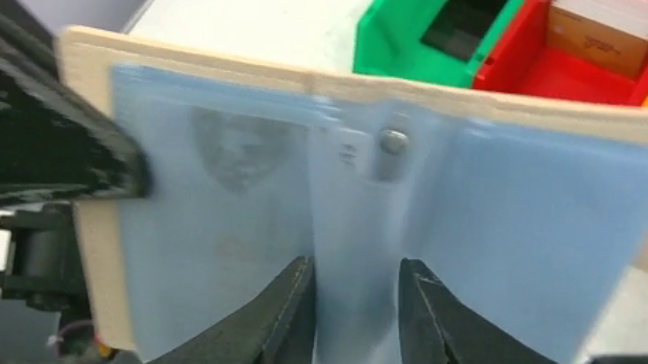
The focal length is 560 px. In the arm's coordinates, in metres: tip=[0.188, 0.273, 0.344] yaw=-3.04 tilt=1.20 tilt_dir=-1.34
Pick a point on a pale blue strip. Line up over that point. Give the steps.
Pale blue strip: pixel (343, 343)
Going straight down, the gripper lands at: (356, 269)
Offset right in the picture: about -0.006 m
Offset up in the picture: about -0.018 m
Picture right, in the arm's axes = (cos(yaw), sin(yaw)) = (cos(-3.04), sin(-3.04)) = (-0.995, -0.101)
Picture up, in the arm's axes = (-sin(yaw), cos(yaw)) = (0.101, -0.995)
Move = offset right * picture right + offset up * picture up = -0.006 * (-0.995, -0.101) + (-0.018) * (0.101, -0.995) = (0.004, 0.019) m
New position = tip + move = (0.188, 0.273) + (0.004, 0.019) = (0.192, 0.292) m
Length of the move = sqrt(0.004^2 + 0.019^2) = 0.019 m
Lined up to begin with (within 0.02 m)? 0.019 < 0.02, so yes
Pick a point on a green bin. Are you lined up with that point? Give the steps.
Green bin: pixel (399, 20)
Going straight down, the gripper lands at: (356, 269)
Offset right in the picture: about -0.063 m (measured in the arm's xy plane; from this camera angle, the point appears right of the landing spot)
Offset up in the picture: about 0.295 m
Picture right, in the arm's axes = (cos(yaw), sin(yaw)) = (cos(-3.04), sin(-3.04)) = (-0.995, -0.101)
Picture up, in the arm's axes = (-sin(yaw), cos(yaw)) = (0.101, -0.995)
Move = offset right * picture right + offset up * picture up = -0.063 * (-0.995, -0.101) + 0.295 * (0.101, -0.995) = (0.092, -0.287) m
New position = tip + move = (0.188, 0.273) + (0.092, -0.287) = (0.280, -0.014) m
Length of the move = sqrt(0.092^2 + (-0.287)^2) = 0.301 m
Lined up (within 0.02 m)? 0.301 >= 0.02, so no
